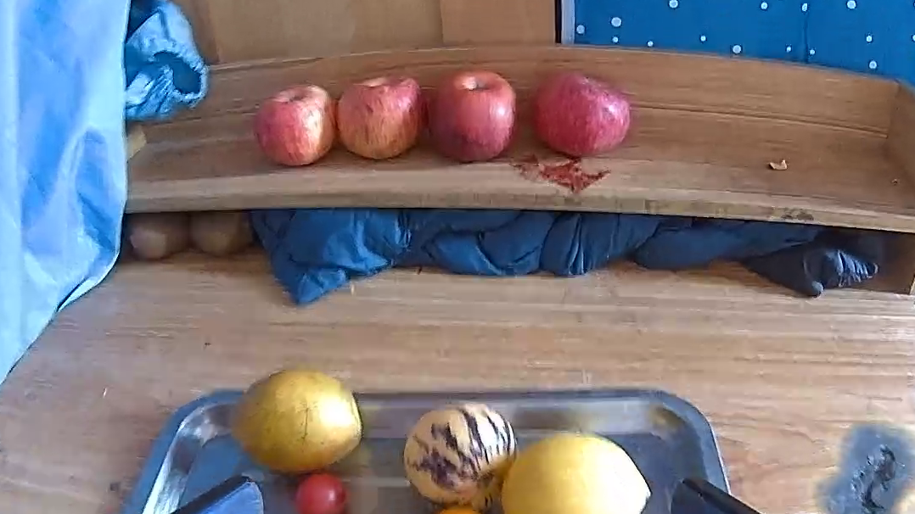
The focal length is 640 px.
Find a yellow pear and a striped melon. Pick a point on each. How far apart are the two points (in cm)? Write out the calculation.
Yellow pear: at (299, 421), depth ≈ 30.1 cm
Striped melon: at (460, 455), depth ≈ 28.1 cm
Offset in the image plane ≈ 8.0 cm
Depth offset = 30.1 - 28.1 = 2.0 cm
Distance = √(offset in the image plane² + depth offset²) = √(8.0² + 2.0²) = 8.2 cm
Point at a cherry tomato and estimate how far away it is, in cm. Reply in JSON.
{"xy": [322, 497], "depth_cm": 29.9}
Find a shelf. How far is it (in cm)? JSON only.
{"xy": [757, 170], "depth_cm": 43.6}
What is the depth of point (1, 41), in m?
0.330
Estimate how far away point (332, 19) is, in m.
0.479
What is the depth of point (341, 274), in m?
0.454
